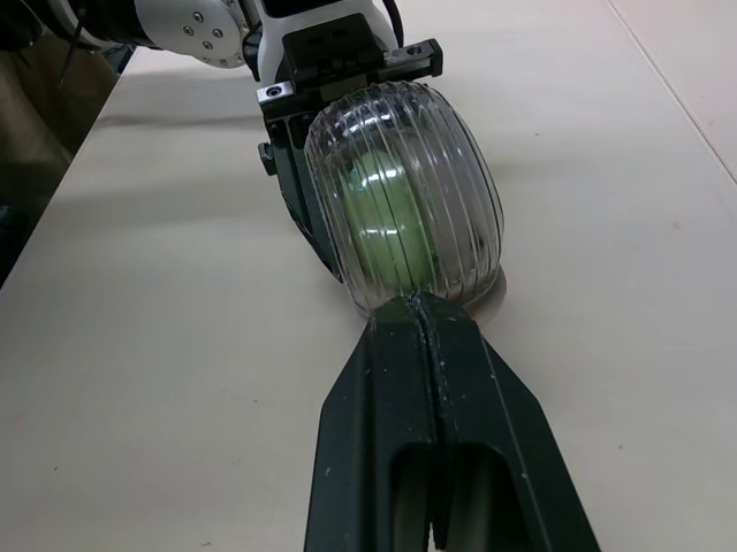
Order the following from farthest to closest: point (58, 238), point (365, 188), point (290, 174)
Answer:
point (58, 238), point (290, 174), point (365, 188)

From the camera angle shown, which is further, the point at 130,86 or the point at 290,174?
the point at 130,86

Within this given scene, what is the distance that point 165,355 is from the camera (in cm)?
19.1

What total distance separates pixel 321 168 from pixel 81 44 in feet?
0.84

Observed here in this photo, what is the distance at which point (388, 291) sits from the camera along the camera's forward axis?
12.6cm

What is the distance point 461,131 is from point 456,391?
90 mm

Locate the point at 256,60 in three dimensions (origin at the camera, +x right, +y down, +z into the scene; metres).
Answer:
(-0.059, -0.111, 0.229)

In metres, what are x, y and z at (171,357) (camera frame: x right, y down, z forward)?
(-0.085, 0.035, 0.191)

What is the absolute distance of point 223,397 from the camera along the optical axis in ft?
0.58

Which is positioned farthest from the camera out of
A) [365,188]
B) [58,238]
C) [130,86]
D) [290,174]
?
[130,86]

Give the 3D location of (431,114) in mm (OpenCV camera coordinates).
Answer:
(17, -47, 129)

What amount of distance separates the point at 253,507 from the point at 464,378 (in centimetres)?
12.0

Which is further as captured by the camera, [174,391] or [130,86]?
[130,86]

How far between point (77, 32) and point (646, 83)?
0.36 metres

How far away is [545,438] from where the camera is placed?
6.1 centimetres

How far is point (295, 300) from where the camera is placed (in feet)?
0.67

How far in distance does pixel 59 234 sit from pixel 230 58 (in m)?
0.14

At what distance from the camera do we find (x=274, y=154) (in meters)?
0.18

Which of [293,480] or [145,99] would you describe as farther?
[145,99]

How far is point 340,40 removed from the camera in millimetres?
179

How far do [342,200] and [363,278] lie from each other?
0.076ft

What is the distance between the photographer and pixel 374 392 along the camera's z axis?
6.4 centimetres

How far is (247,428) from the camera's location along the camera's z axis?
0.17 metres
